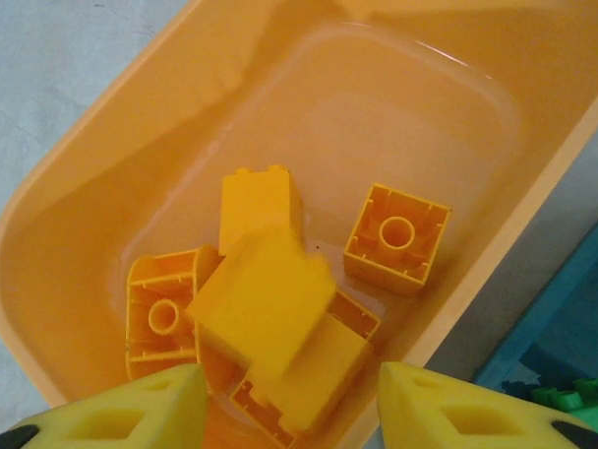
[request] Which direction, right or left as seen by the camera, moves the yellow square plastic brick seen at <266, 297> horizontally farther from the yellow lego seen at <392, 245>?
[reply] Left
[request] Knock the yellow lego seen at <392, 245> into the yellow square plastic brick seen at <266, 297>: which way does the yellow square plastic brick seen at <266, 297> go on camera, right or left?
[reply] Left
